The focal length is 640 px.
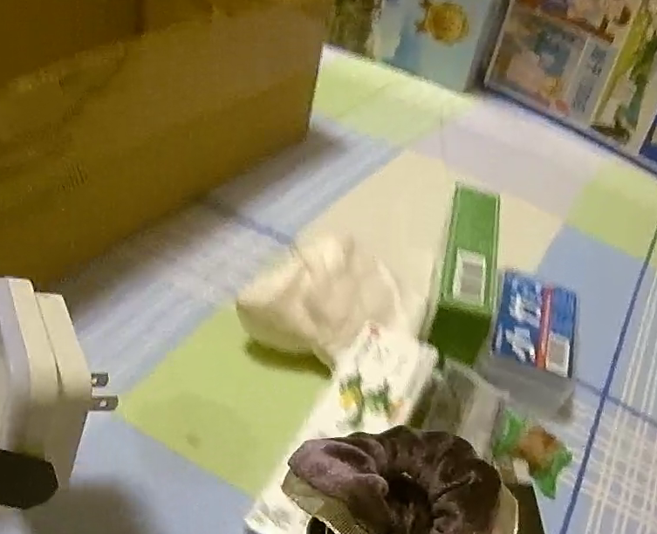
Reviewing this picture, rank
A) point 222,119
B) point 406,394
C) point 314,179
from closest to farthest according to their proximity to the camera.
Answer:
point 406,394, point 222,119, point 314,179

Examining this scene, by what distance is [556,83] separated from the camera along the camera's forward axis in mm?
645

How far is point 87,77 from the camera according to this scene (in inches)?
12.15

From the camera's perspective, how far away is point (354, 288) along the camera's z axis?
34.0 centimetres

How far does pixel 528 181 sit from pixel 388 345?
30.4 centimetres

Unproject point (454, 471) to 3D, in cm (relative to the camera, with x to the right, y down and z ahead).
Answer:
(2.8, 4.5, 14.0)

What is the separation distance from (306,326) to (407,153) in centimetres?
26.2

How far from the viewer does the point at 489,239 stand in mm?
367

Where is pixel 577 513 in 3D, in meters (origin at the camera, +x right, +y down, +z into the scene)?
(0.126, 0.121, 0.297)

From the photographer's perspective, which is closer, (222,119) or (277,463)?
(277,463)

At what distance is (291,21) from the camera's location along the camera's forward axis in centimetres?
43.7

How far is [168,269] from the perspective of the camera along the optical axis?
38.7 cm

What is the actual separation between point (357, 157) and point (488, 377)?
24.0 cm

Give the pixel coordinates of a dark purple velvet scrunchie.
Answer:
(407, 488)

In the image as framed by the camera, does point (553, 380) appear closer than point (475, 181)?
Yes

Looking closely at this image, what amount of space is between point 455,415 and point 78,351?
0.185 meters

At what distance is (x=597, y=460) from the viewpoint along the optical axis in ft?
1.074

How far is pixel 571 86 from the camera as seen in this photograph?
638 mm
